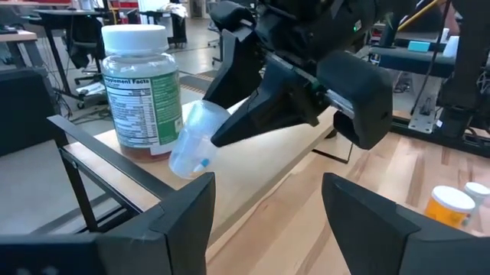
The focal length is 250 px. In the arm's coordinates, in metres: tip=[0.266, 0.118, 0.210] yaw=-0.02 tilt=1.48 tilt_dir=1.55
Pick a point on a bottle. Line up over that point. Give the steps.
Bottle: at (140, 69)
Where the gripper would land: below the picture
Gap right in the picture ≈ -0.096 m
Gap up in the picture ≈ 0.107 m
Picture right, in the arm's axes = (cos(yaw), sin(yaw)) = (cos(-0.02), sin(-0.02)) = (1.000, -0.020)
Picture up, in the arm's axes = (-sin(yaw), cos(yaw)) = (0.020, 1.000)
Move = gap right · picture right + gap up · picture up = -0.096 · (1.000, -0.020) + 0.107 · (0.020, 1.000) = (-0.094, 0.109) m
New position = tip + move = (0.266, 0.118) + (-0.094, 0.109) = (0.172, 0.227) m
Distance to move = √((-0.094)² + 0.109²) = 0.144 m
Lined up before the move (within 0.02 m)? 0.144 ≥ 0.02, so no
